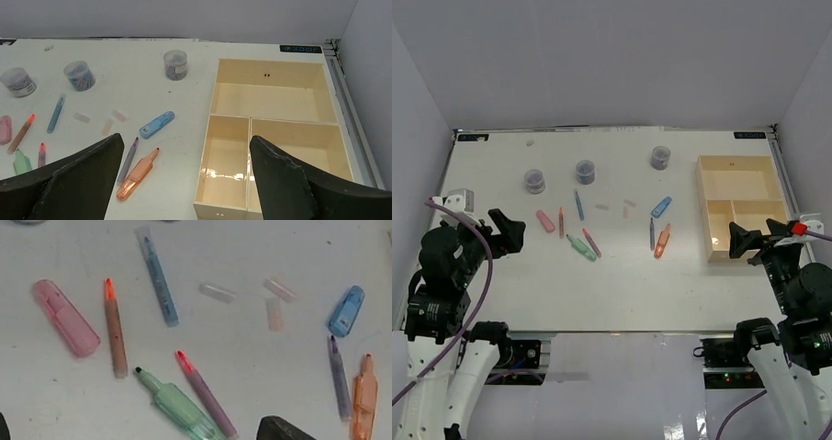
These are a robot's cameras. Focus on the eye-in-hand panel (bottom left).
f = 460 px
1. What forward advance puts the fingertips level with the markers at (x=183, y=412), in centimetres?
16.8 cm
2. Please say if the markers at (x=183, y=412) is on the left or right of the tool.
Right
